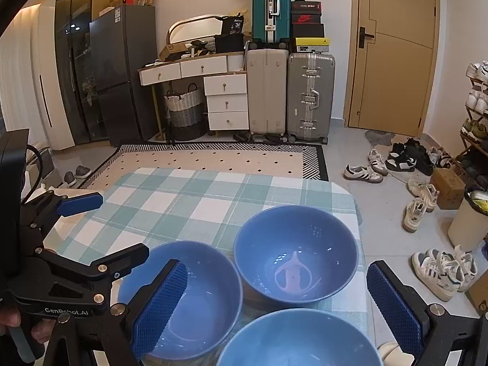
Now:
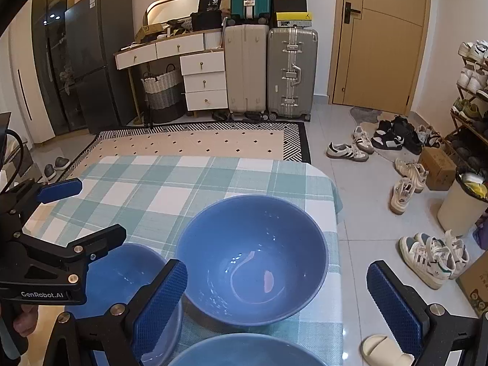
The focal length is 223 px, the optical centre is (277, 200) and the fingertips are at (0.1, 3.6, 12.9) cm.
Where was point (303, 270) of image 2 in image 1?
[336, 266]
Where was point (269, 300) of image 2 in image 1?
[308, 291]
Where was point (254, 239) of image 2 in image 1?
[294, 242]
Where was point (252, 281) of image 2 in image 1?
[292, 275]
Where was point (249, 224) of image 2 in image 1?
[291, 229]
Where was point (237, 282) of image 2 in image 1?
[280, 277]
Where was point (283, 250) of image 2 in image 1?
[318, 251]
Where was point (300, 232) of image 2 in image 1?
[334, 236]
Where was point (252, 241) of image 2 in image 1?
[292, 244]
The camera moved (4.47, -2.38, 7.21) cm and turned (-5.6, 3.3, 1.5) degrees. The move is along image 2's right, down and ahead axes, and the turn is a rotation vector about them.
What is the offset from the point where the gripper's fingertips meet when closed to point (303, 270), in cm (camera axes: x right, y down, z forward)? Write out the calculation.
In image 1: (336, 266)
Lens distortion: small
With the camera's turn undone = (336, 266) rotated by (5.6, -3.3, -1.5) degrees = (323, 241)
Parallax in y = 241 - 270 = -29 px
Pixels from centre = 241 - 200 = 41 px
Depth = (focal length * move down - pixels from centre * move ahead) / parallax = (223 * (-2.38) - 41 * 7.21) / (-29) = (-530.74 - 295.61) / (-29) = -826.35 / (-29) = 28.5 cm
Right of the camera ~ 3.5 cm
Down from the camera ~ 9.3 cm
Offset = (right, down, depth) - fingertips = (3.5, 9.3, 28.5) - (0.1, 3.6, 12.9) = (3.4, 5.7, 15.6) cm
Would closing now pinch that exact spot? no
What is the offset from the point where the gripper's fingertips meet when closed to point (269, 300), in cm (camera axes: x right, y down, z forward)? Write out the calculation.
In image 1: (308, 291)
Lens distortion: small
With the camera's turn undone = (308, 291) rotated by (5.6, -3.3, -1.5) degrees = (296, 265)
Parallax in y = 265 - 300 = -35 px
Pixels from centre = 265 - 200 = 65 px
Depth = (focal length * move down - pixels from centre * move ahead) / parallax = (223 * (-2.38) - 65 * 7.21) / (-35) = (-530.74 - 468.65) / (-35) = -999.39 / (-35) = 28.6 cm
Right of the camera ~ -1.0 cm
Down from the camera ~ 13.9 cm
Offset = (right, down, depth) - fingertips = (-1.0, 13.9, 28.6) - (0.1, 3.6, 12.9) = (-1.1, 10.3, 15.7) cm
Would closing now pinch that exact spot? no
